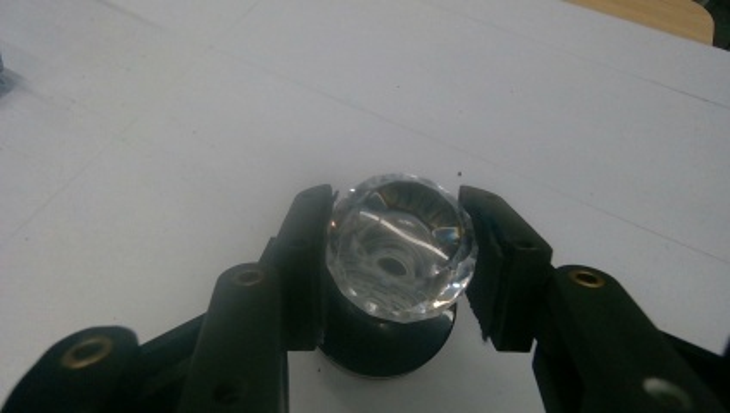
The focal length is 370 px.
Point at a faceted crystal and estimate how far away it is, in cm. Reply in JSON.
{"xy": [402, 245], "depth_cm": 8.8}
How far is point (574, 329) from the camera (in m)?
0.060
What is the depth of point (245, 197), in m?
0.166
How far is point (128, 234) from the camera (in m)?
0.155
